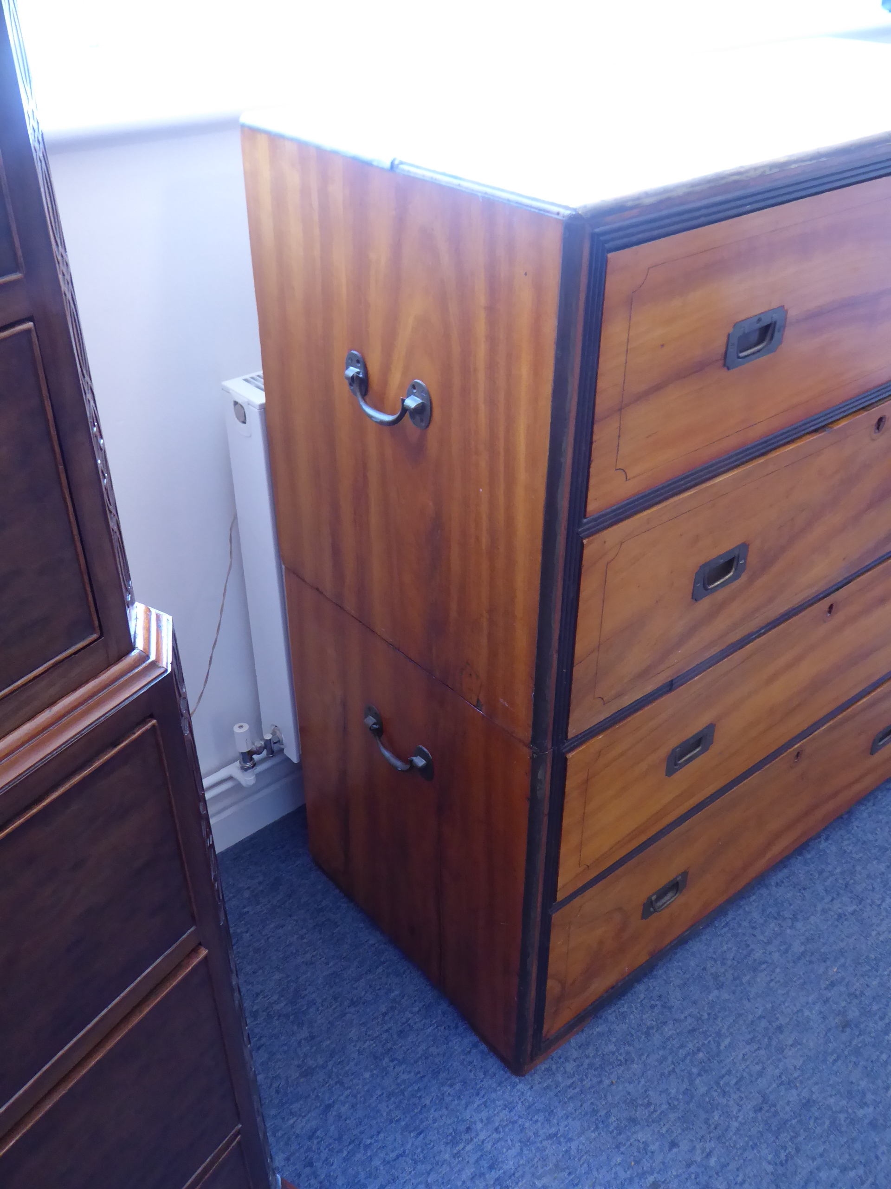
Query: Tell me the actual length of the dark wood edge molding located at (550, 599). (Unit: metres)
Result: About 0.98 m
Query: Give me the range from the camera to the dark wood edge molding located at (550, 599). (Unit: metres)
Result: About 1.86 m
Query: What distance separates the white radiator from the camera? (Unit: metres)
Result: About 2.38 m
